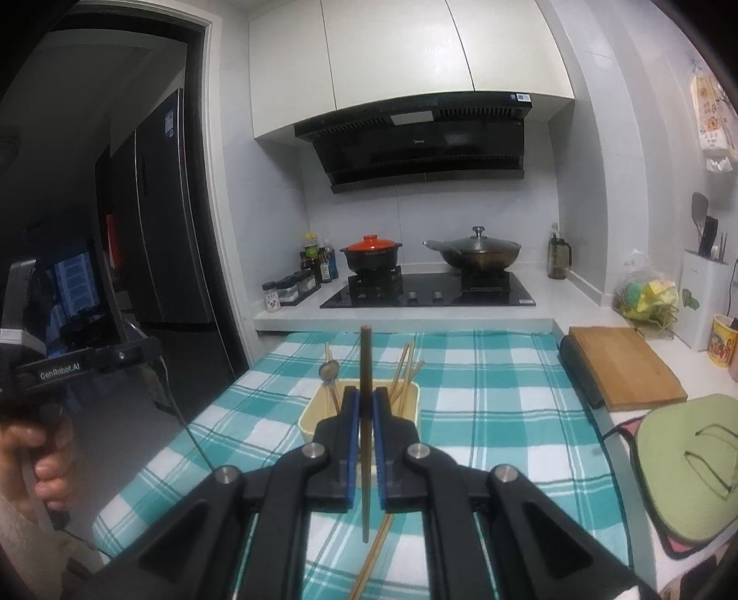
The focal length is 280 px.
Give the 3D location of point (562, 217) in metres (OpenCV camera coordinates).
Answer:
(0.902, -0.462, 0.997)

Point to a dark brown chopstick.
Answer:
[366, 416]

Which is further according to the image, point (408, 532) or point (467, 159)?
point (467, 159)

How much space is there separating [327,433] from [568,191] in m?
1.295

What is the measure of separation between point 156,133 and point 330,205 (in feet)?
3.219

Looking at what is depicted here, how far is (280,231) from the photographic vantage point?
47.11 inches

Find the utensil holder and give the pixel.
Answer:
(314,416)

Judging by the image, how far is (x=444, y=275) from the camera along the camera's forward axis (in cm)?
123.3

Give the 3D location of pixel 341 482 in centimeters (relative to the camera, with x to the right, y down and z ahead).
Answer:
(-0.7, 4.7, 7.2)

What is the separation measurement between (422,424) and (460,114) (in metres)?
1.030

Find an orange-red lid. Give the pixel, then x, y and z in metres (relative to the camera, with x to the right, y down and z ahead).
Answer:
(370, 243), at (0.026, -0.294, 1.081)

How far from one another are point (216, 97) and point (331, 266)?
973mm

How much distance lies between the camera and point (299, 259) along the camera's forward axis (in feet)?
4.446

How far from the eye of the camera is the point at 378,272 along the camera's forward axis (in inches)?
43.68

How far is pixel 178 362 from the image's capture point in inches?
49.62

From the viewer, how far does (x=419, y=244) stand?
1.322m

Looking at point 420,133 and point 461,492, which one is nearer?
point 461,492

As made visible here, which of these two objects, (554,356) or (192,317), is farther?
(192,317)

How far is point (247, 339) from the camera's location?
101.3 cm

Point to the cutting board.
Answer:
[623,365]

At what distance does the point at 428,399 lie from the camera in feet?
1.873
